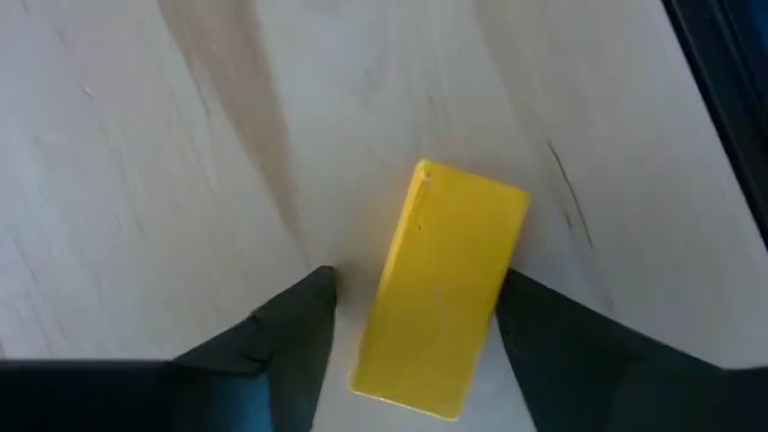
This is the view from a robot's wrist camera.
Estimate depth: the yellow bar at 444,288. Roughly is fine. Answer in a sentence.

It's about 0.09 meters away.

